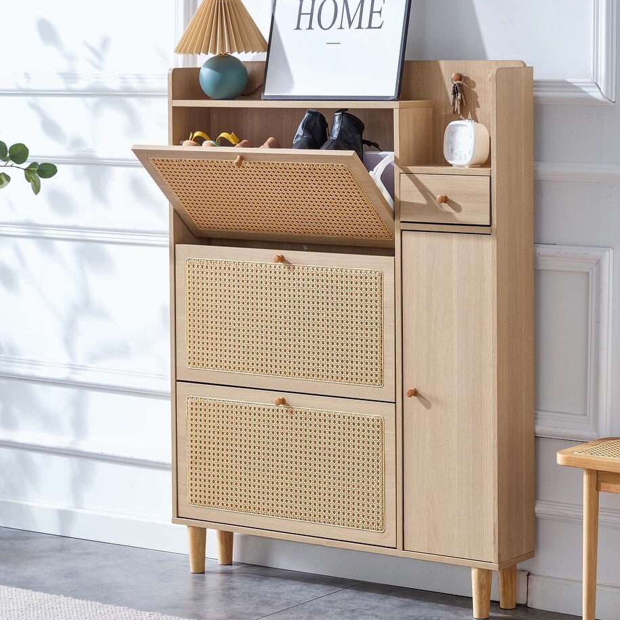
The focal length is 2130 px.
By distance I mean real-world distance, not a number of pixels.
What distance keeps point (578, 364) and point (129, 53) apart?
186 centimetres

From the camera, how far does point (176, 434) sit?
6134mm

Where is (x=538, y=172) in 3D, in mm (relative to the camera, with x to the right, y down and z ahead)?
(592, -356, 5530)

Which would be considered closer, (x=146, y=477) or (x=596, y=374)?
(x=596, y=374)

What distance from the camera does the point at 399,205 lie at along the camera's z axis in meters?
5.42

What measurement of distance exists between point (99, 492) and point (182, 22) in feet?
5.23

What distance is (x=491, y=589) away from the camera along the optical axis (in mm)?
5792

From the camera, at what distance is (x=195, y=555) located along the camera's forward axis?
621 centimetres

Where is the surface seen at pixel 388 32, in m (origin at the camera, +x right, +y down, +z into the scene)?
(0.20, -0.72, 5.55)

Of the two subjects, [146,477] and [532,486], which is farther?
[146,477]

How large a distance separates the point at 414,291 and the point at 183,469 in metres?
1.08

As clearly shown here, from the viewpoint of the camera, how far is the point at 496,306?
5228 mm

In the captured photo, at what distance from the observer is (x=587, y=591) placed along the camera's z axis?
5.01 m

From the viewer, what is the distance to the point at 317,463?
5751 mm

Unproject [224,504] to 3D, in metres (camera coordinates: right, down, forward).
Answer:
(-0.24, 0.55, 6.04)

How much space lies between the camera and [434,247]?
17.6 ft

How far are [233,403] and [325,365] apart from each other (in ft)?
1.29

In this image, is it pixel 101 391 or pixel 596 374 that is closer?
pixel 596 374

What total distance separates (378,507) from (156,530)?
50.4 inches

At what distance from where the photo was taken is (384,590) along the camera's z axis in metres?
6.01

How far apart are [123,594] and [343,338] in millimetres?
982
